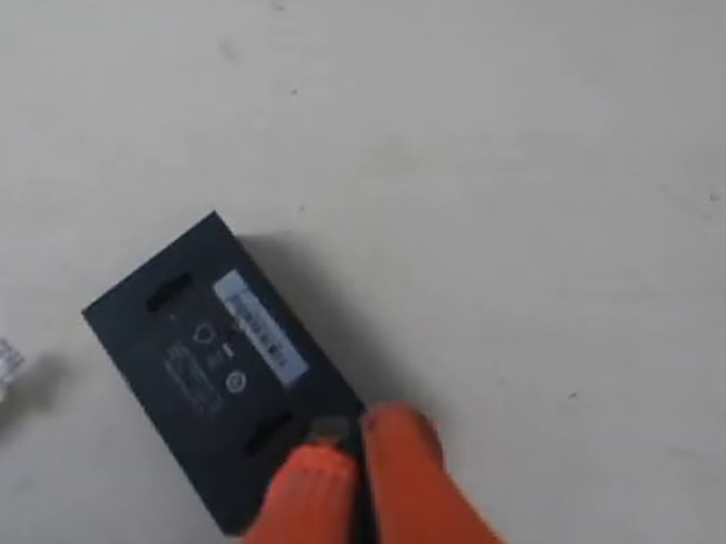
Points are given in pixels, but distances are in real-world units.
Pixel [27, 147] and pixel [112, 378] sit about ten centimetres from each other.
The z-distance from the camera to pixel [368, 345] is twenty-nine centimetres.
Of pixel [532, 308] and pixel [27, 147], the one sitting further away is pixel [27, 147].
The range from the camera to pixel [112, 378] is twenty-nine centimetres.
